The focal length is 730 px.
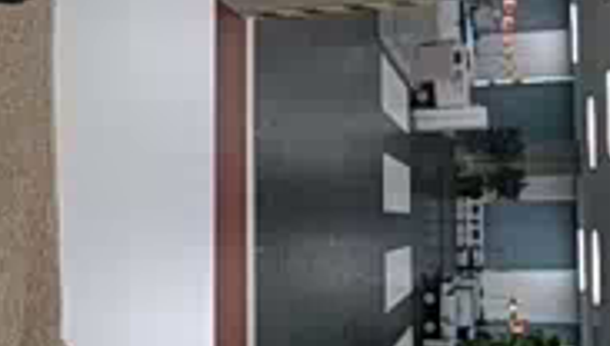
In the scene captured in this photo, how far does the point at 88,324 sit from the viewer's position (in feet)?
1.413

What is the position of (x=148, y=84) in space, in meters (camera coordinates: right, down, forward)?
(-0.110, -0.062, 0.512)

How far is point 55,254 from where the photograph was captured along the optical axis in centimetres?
37.6

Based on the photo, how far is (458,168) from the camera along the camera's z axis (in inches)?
369.15

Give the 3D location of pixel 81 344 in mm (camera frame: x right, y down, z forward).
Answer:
(-130, 100, 422)

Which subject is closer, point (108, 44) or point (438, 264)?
point (108, 44)

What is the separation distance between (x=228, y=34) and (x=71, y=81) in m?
2.651

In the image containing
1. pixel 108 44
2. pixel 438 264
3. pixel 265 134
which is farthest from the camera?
pixel 438 264

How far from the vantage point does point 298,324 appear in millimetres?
3902

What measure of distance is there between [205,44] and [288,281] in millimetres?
3210

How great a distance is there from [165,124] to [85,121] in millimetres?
106

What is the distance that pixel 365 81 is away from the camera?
593.2cm

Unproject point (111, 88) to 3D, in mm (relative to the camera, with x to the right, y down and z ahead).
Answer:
(-124, -55, 467)

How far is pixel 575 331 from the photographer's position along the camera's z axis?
352.99 inches

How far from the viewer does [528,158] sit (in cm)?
915.9

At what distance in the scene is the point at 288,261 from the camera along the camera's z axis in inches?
147.78

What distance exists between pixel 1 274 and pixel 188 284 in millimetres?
232

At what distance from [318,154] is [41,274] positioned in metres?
4.064

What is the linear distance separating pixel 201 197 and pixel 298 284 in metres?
3.381

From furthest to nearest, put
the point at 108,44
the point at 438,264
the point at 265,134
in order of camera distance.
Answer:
the point at 438,264 → the point at 265,134 → the point at 108,44

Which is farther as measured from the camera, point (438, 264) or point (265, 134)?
point (438, 264)

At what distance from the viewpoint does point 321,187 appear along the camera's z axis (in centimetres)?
446.1
